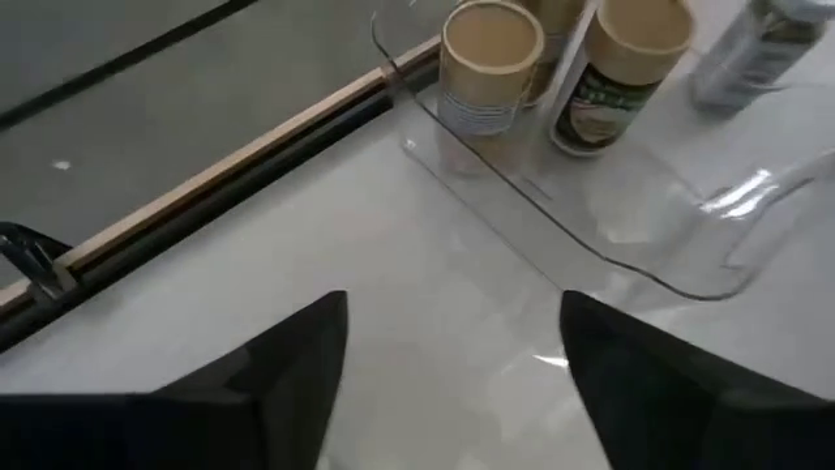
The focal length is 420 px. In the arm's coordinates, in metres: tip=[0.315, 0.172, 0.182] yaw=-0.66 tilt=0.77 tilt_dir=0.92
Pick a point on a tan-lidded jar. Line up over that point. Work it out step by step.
Tan-lidded jar: pixel (639, 34)
Going straight down, the gripper lands at: (438, 384)
Gap right in the image ≈ 0.117 m
Gap up in the image ≈ 0.183 m
Image right, in the arm's axes = (cos(yaw), sin(yaw)) = (cos(-0.66), sin(-0.66)) = (0.790, -0.613)
Image up, in the arm's axes = (-sin(yaw), cos(yaw)) = (0.613, 0.790)
Move = gap right × image right + gap up × image up = 0.117 × (0.790, -0.613) + 0.183 × (0.613, 0.790) = (0.205, 0.073) m
Goal = tip + move = (0.315, 0.172) + (0.205, 0.073) = (0.520, 0.245) m
Length of the move = √(0.205² + 0.073²) = 0.218 m
Lined up before moving (within 0.02 m)? 0.218 ≥ 0.02, so no
